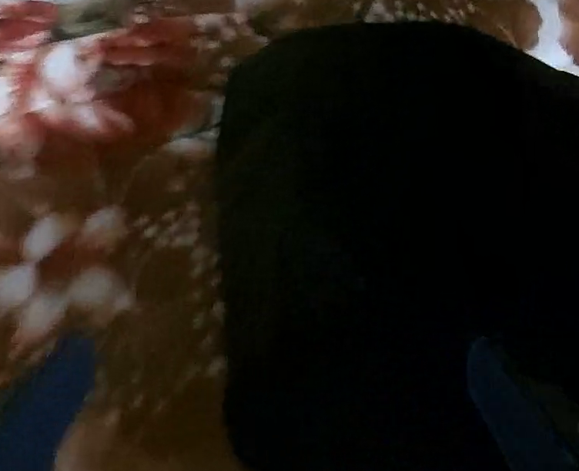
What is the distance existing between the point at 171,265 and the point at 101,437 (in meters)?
0.079

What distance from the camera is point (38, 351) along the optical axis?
0.164m

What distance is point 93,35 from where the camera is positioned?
0.228 m

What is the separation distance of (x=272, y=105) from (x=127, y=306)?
100 mm

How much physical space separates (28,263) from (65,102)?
89 mm

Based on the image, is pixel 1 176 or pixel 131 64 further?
pixel 131 64

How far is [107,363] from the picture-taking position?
0.171m

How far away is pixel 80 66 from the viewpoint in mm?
223

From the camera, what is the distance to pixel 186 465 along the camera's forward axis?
0.163 m

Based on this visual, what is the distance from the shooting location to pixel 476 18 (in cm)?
28.1

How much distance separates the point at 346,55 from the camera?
184mm

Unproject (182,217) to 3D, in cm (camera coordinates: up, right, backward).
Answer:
(0.8, -4.9, -21.0)

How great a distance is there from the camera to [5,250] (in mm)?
176

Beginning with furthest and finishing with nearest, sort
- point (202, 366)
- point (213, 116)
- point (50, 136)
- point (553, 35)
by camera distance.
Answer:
point (553, 35) > point (213, 116) > point (50, 136) > point (202, 366)

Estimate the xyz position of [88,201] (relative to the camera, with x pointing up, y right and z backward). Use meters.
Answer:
(0.015, -0.092, -0.202)

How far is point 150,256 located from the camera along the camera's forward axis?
197mm

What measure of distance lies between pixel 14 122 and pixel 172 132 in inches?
3.29

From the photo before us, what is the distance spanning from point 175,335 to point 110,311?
2.8 centimetres

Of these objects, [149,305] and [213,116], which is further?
[213,116]

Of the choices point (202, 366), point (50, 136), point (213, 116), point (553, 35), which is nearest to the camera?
point (202, 366)

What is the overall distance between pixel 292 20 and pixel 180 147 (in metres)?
0.109

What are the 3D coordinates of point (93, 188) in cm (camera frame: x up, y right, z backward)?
(2.1, -9.1, -20.6)

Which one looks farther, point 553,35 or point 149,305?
point 553,35
